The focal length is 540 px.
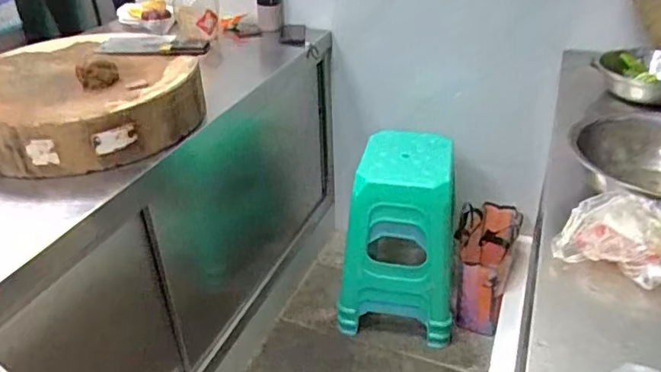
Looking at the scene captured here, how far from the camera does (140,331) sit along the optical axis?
1.304 metres

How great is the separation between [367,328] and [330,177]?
998 mm

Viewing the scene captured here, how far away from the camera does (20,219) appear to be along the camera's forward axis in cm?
102.5

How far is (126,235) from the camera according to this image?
1.154m

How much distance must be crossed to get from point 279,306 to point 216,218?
0.378 meters

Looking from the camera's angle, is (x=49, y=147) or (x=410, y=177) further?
(x=410, y=177)

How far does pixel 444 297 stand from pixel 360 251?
0.281 metres

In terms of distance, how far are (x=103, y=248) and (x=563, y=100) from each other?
48.62 inches

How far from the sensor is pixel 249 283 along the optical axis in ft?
6.502

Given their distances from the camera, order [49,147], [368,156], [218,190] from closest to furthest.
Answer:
[49,147], [368,156], [218,190]

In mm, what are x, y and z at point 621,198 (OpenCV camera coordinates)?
(399, 17, 737)

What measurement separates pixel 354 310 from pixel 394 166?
0.491 m

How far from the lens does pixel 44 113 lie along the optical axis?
105.5 cm

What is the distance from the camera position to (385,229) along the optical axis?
1.535m

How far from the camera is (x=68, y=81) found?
121.4 centimetres

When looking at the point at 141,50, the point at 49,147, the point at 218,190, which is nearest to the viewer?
the point at 49,147

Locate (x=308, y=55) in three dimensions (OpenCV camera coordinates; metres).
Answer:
(-0.069, -0.403, 1.656)

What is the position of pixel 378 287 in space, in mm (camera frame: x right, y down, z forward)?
(146, 305, 1620)

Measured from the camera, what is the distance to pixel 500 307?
166.8 centimetres

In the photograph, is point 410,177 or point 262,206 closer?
point 410,177

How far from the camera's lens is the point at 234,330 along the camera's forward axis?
1613mm

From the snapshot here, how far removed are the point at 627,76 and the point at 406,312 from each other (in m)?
0.885

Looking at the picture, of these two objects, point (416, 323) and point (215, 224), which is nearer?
point (416, 323)
